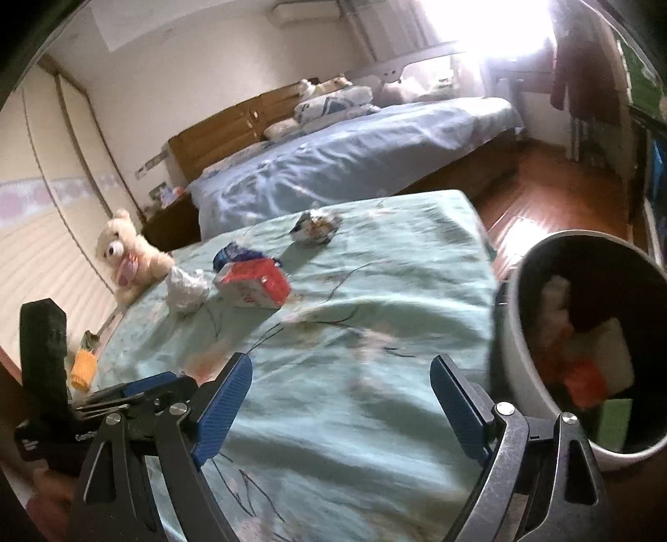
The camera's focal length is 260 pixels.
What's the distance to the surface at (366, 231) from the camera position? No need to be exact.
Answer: about 32 cm
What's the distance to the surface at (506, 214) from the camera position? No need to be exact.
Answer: about 104 cm
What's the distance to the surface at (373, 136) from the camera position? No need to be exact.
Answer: about 69 cm
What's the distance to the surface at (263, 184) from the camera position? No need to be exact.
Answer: about 59 cm
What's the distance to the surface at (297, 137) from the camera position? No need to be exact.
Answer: about 171 cm
